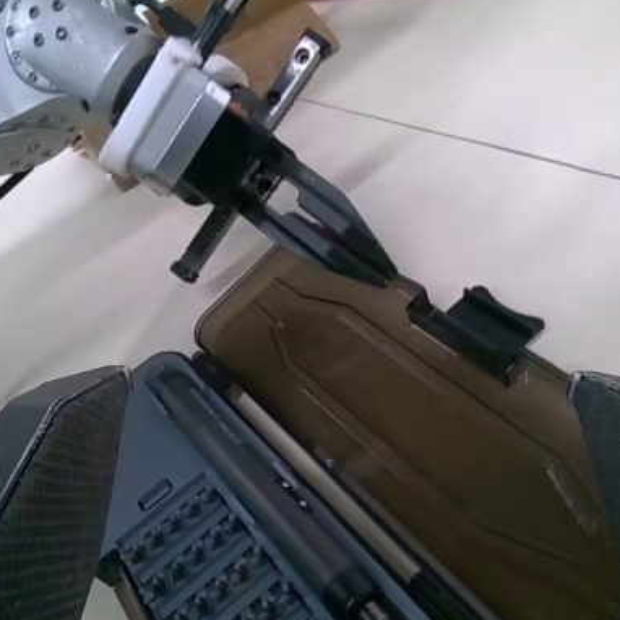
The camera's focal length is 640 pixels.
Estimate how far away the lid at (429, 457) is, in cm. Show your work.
Actual span ≈ 8.1 cm
Edge pixels: (374, 512), (531, 357)
Span in the image = √((531 − 374)² + (512 − 357)²) = 221 px
Distance from the camera = focal length × actual span / span in the image = 640 × 8.1 / 221 = 23.5 cm
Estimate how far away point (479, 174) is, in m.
0.328
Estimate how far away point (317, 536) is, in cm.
21.0
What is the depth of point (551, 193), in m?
0.299
